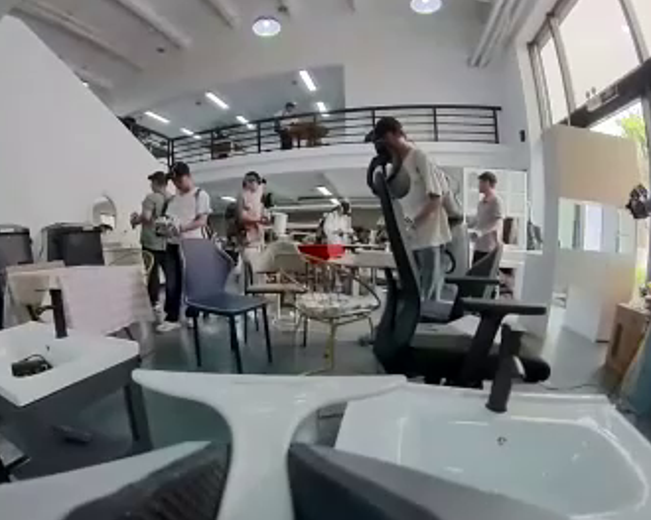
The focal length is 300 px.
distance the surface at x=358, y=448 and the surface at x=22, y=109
I get 4.09m.
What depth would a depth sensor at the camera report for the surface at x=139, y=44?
5.11m, roughly.
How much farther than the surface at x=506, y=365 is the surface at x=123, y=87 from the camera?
5.27m.
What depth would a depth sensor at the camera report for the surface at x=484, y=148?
The depth is 5.52m.
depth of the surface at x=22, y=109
2.03m from the camera.
